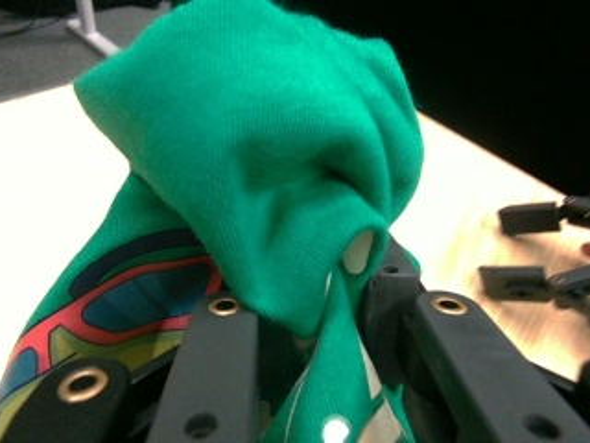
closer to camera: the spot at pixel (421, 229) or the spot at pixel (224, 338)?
The spot at pixel (224, 338).
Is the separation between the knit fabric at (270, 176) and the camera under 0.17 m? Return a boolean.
True
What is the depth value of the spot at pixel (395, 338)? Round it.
0.09 m.
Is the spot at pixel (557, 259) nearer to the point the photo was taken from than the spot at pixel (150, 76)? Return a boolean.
False
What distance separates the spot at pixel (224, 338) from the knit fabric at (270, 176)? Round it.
0.03 m.
